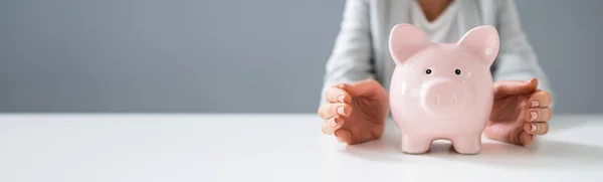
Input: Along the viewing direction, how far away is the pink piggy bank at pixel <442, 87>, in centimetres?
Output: approximately 118.2 cm
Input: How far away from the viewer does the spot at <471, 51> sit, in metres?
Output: approximately 1.232 m
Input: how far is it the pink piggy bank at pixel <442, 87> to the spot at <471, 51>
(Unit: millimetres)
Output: approximately 81 mm
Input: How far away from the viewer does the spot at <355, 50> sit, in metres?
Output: approximately 1.688 m
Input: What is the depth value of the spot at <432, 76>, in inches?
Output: approximately 47.2 in
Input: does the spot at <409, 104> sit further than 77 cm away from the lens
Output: yep
